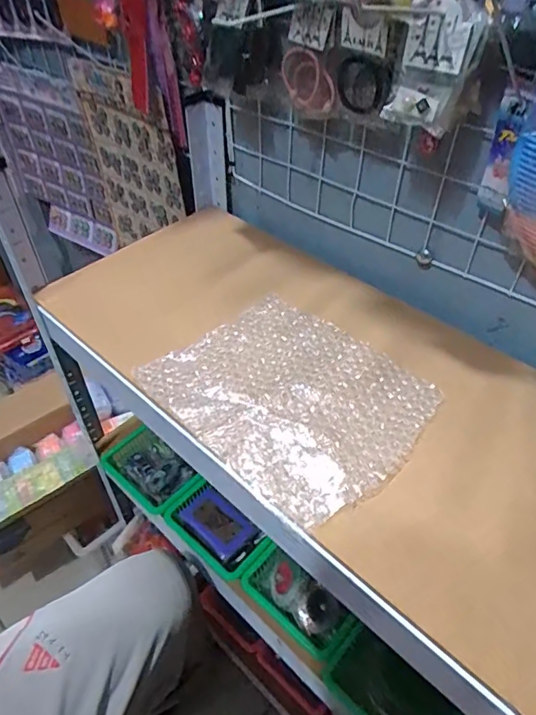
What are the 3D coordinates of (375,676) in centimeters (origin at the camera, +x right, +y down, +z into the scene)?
(11.1, 33.0, 52.8)

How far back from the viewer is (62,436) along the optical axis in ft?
3.406

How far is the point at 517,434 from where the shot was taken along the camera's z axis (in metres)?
0.452

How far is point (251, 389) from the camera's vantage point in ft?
1.623

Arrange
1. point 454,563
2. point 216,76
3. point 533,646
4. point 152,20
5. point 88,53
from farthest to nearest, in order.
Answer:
point 88,53 → point 152,20 → point 216,76 → point 454,563 → point 533,646

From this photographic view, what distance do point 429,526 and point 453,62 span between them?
0.350 m

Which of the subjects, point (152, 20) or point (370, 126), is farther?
point (152, 20)

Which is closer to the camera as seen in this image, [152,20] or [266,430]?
[266,430]

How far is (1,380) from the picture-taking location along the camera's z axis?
4.507ft

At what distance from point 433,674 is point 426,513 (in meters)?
0.110

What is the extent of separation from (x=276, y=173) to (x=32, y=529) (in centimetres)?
74.3

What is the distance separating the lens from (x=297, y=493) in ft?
1.362

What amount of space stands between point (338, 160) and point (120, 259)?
0.290 metres

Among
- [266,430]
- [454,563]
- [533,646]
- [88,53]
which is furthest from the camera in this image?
[88,53]

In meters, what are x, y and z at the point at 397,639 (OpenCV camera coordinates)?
(0.090, 0.197, 0.355)

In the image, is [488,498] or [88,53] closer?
[488,498]

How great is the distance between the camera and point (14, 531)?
2.905 feet

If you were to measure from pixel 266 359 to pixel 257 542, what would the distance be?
279 millimetres

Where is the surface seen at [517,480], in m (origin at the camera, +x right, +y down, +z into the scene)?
(0.206, 0.102, 0.422)

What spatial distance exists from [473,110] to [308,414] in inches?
11.82

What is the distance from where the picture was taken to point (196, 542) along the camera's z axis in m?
0.652

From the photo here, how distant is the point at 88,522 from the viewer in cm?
100.5

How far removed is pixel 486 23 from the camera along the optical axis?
14.43 inches
